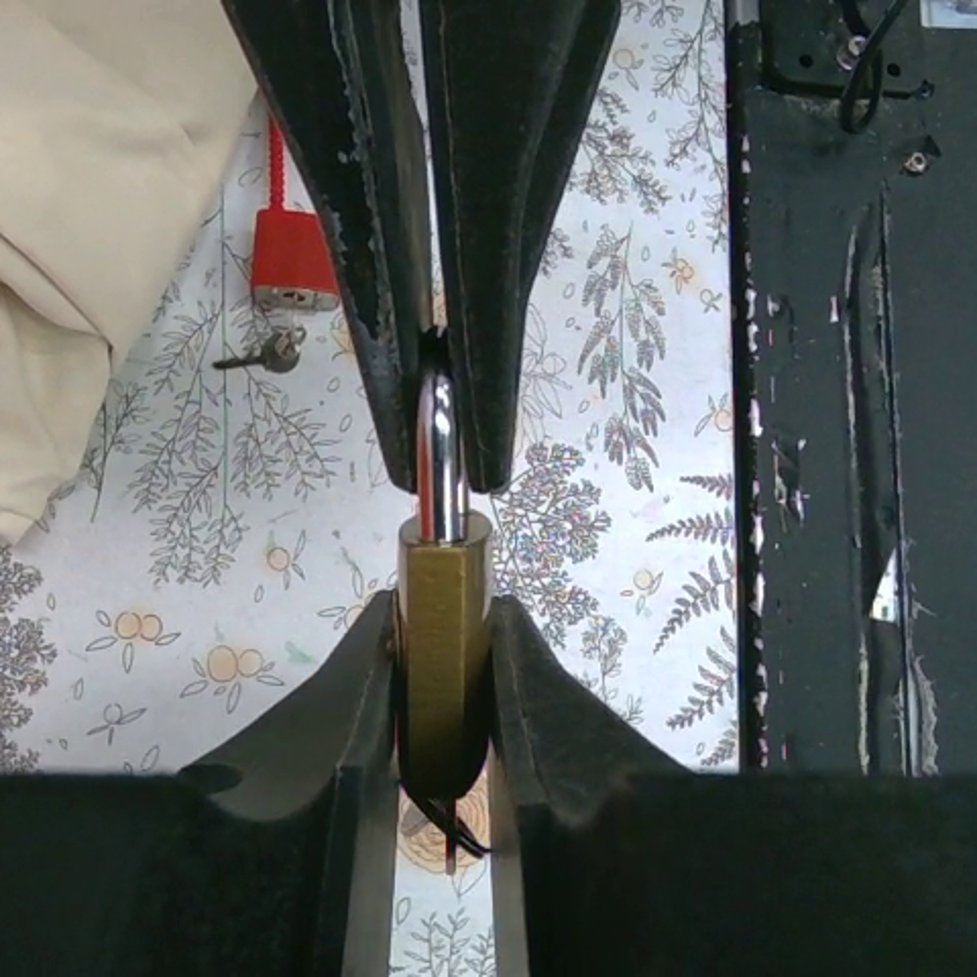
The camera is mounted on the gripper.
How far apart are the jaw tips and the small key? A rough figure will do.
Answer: about 207 mm
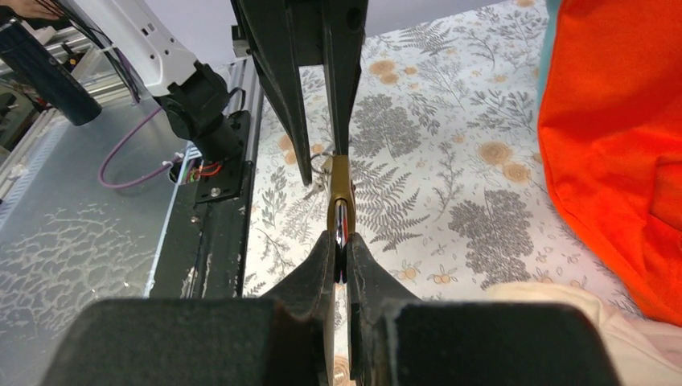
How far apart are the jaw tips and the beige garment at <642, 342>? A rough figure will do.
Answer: about 221 mm
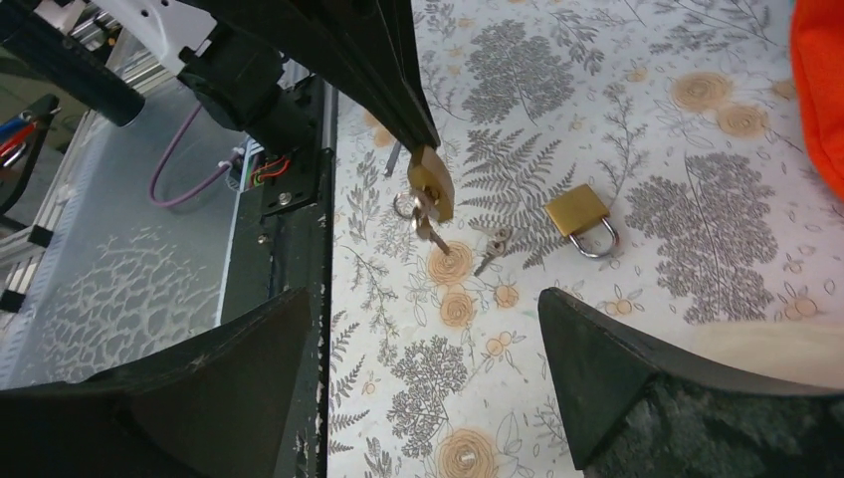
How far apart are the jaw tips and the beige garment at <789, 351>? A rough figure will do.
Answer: about 175 mm
